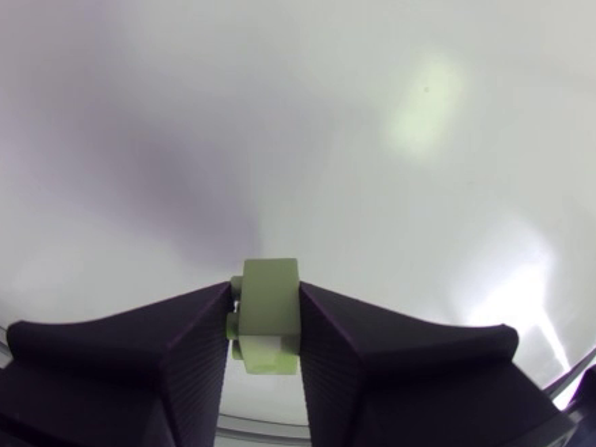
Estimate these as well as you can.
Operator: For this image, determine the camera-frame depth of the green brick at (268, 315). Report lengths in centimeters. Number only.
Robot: 9.2
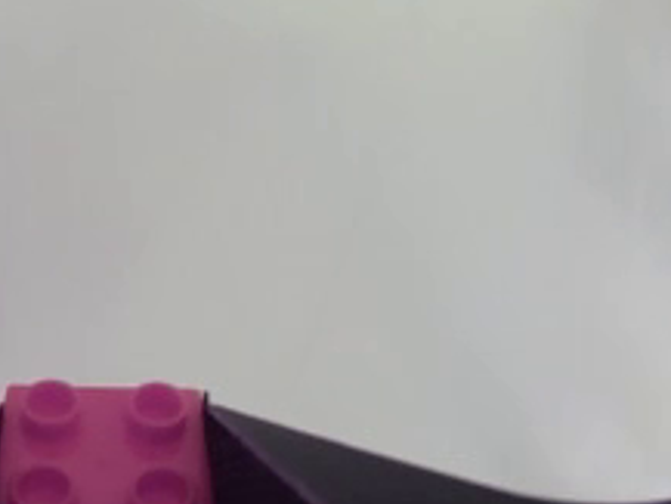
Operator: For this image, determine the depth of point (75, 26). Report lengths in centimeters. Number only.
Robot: 12.1
